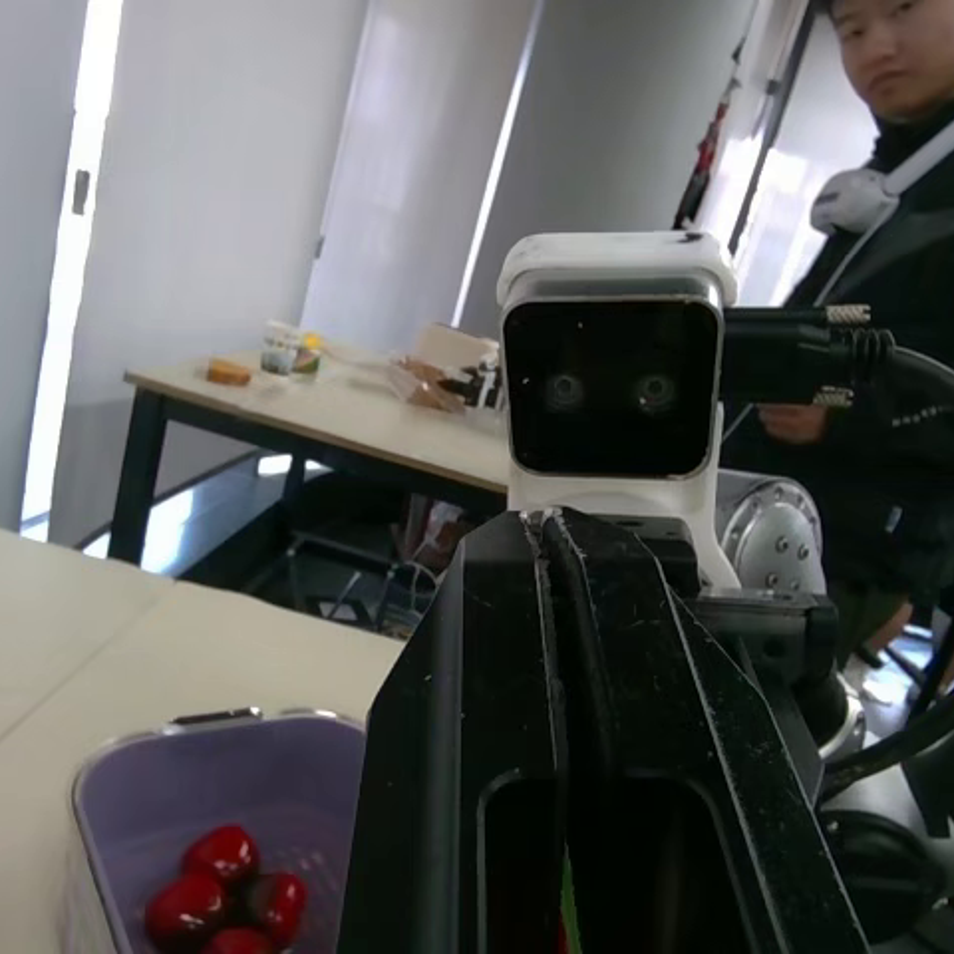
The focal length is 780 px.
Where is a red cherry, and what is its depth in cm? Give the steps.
Pixel: (227, 853)
Endpoints: (185, 869), (255, 846)
Size in pixels = √((255 − 185)² + (869 − 846)²) = 74 px
Physical size ≈ 3.0 cm
Depth = focal length × physical size ÷ size in pixels = 780 × 3.0 ÷ 74 = 31.6 cm
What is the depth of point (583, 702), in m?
0.063
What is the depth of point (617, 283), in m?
0.146
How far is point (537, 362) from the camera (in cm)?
15.3
